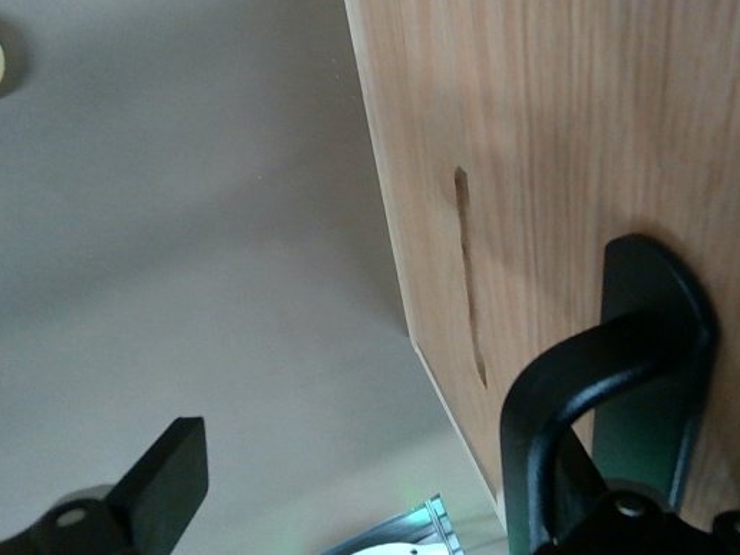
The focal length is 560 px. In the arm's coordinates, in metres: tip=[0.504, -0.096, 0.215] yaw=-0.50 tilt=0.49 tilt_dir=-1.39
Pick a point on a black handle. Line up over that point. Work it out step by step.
Black handle: pixel (643, 349)
Going straight down, the gripper lands at: (272, 136)
Gap right in the picture ≈ 0.049 m
Gap up in the picture ≈ 0.046 m (measured parallel to the ground, though from here the point appears below the landing spot)
Picture right, in the arm's axes = (cos(yaw), sin(yaw)) = (cos(-0.50), sin(-0.50)) = (0.878, -0.479)
Picture up, in the arm's axes = (-sin(yaw), cos(yaw)) = (0.479, 0.878)
Move = gap right × picture right + gap up × picture up = 0.049 × (0.878, -0.479) + 0.046 × (0.479, 0.878) = (0.065, 0.017) m
Target = tip + move = (0.504, -0.096) + (0.065, 0.017) = (0.569, -0.079) m
Distance to move = √(0.065² + 0.017²) = 0.067 m
Already lined up (within 0.02 m)? 0.067 ≥ 0.02, so no
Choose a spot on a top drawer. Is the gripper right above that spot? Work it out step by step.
Top drawer: pixel (590, 81)
Going straight down, the gripper lands at: (272, 136)
Gap right in the picture ≈ 0.052 m
Gap up in the picture ≈ 0.092 m
Picture right, in the arm's axes = (cos(yaw), sin(yaw)) = (cos(-0.50), sin(-0.50)) = (0.878, -0.479)
Picture up, in the arm's axes = (-sin(yaw), cos(yaw)) = (0.479, 0.878)
Move = gap right × picture right + gap up × picture up = 0.052 × (0.878, -0.479) + 0.092 × (0.479, 0.878) = (0.090, 0.056) m
Target = tip + move = (0.504, -0.096) + (0.090, 0.056) = (0.594, -0.040) m
Distance to move = √(0.090² + 0.056²) = 0.106 m
Lined up (within 0.02 m)? 0.106 ≥ 0.02, so no
